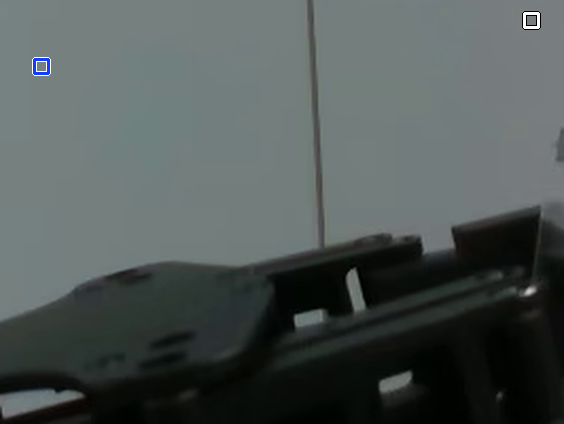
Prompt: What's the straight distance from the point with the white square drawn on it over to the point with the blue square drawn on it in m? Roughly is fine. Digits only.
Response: 0.29

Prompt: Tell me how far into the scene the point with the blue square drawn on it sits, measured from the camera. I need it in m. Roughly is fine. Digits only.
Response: 0.73

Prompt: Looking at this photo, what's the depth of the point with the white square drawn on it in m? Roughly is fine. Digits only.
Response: 0.57

